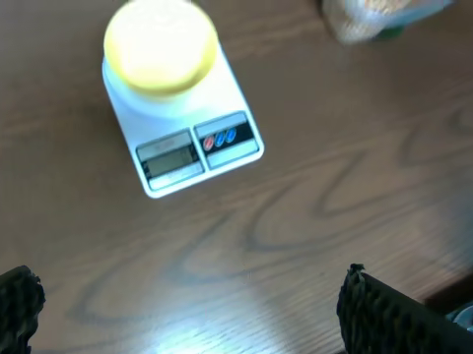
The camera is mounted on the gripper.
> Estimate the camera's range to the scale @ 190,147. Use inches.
In this image, the depth of the scale @ 190,147 is roughly 14.9in.
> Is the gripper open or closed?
The gripper is open.
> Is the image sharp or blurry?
Blurry
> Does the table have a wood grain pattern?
Yes, the table has a visible wood grain pattern.
